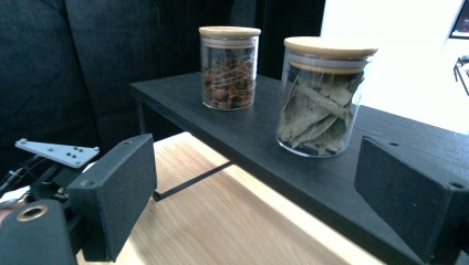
The jar at (228,42) is approximately six centimetres in width.
Going straight from the jar at (228,42) to the round lid at (323,46) covers eleven centimetres.
Measured along its longest side, the jar at (228,42) is about nine centimetres.
